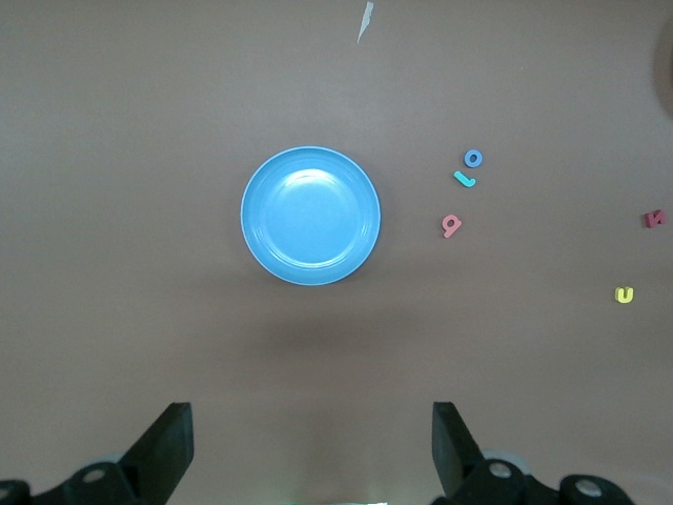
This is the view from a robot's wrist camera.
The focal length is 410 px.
Q: For this image, determine the depth of the spot at pixel [488, 457]. Roughly is fine.
A: 682 millimetres
Q: How far is the blue plate near [309, 215] located from the spot at pixel [153, 24]? Roughly is fine.
A: 334 millimetres
Q: what is distance between the spot at pixel [493, 291] and the spot at pixel [563, 256]
Roughly is fine.
A: 118 millimetres
Q: Measure the straight-line distance from the spot at pixel [120, 431] to the spot at pixel [461, 329]. Roughly is fine.
A: 576 millimetres
Q: Is the spot at pixel [563, 256] in excess of 300 millimetres from the lens? Yes or no?
A: yes
